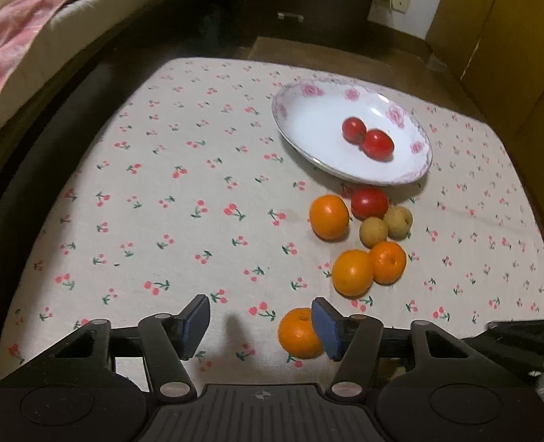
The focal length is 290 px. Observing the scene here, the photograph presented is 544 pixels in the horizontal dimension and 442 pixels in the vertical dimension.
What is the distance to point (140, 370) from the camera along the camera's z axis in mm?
166

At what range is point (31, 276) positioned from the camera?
0.600 ft

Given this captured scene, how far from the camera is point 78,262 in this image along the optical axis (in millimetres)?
201

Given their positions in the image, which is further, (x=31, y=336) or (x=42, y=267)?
(x=42, y=267)

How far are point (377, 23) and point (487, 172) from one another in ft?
4.122

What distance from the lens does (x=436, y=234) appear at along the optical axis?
26.7cm

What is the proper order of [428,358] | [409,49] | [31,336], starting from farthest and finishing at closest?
[409,49], [31,336], [428,358]

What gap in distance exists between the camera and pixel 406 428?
0.042 meters

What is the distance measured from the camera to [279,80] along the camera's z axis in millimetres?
386

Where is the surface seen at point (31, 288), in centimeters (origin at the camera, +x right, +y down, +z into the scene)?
(-20.1, 5.3, 17.8)

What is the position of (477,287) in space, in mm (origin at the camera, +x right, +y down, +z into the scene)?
(211, 64, 238)

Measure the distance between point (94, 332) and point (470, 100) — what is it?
1.294 m

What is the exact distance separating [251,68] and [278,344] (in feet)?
1.243

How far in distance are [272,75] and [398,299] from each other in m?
0.343

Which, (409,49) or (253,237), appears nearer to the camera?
(253,237)

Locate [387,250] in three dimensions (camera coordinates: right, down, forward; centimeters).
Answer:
(9.2, 2.3, 22.0)

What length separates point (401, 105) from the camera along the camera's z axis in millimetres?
389

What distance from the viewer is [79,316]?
17.8 centimetres

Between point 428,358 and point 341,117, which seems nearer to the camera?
point 428,358

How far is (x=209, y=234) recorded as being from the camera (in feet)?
0.770

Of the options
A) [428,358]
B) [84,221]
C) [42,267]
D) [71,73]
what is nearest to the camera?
[428,358]

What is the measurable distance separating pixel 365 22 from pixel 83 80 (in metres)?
1.004

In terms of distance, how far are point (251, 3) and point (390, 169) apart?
0.925 meters
